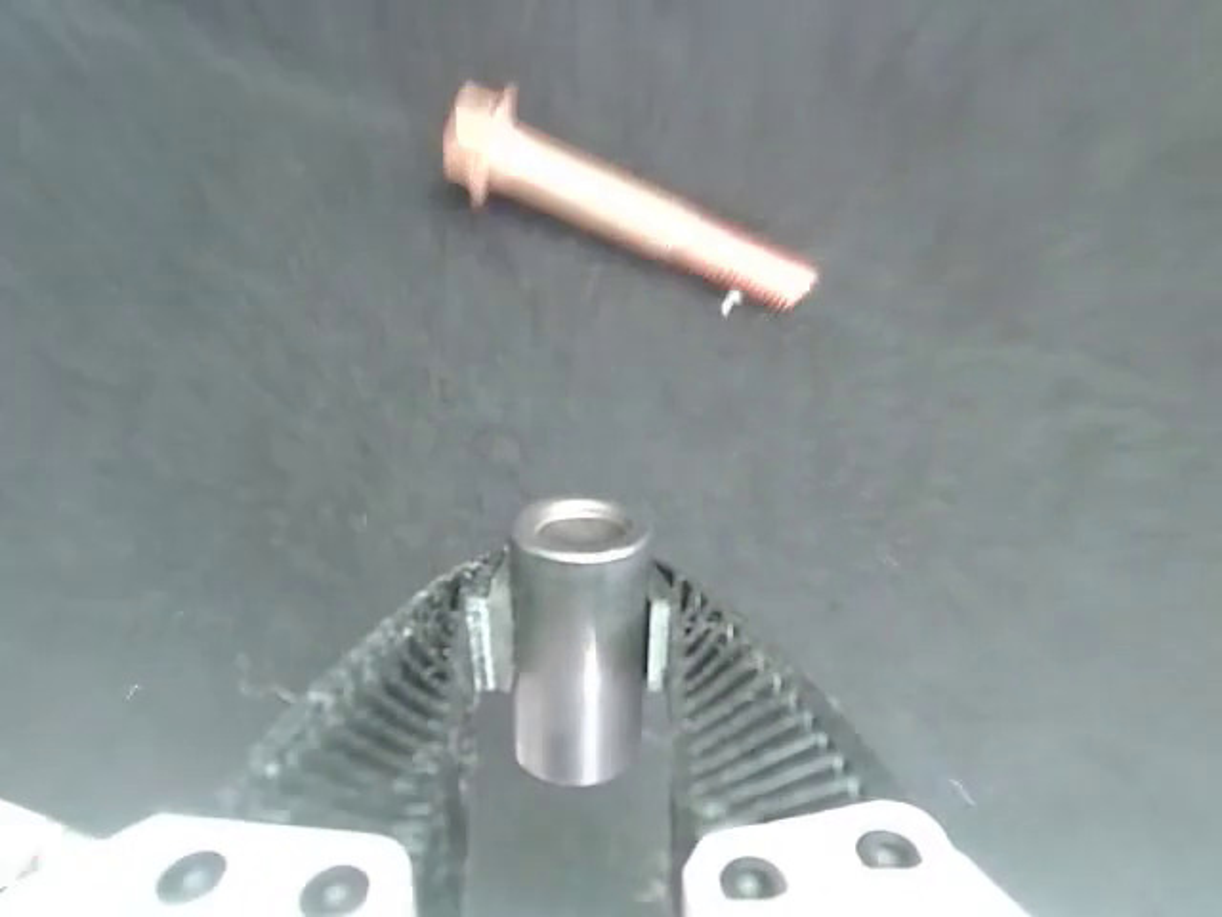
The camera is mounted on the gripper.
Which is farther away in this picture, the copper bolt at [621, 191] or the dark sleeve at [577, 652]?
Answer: The copper bolt
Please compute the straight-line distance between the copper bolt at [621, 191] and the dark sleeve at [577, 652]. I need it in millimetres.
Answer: ~98mm
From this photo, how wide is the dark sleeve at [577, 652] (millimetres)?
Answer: ~19mm
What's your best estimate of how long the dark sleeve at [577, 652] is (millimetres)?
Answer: ~43mm
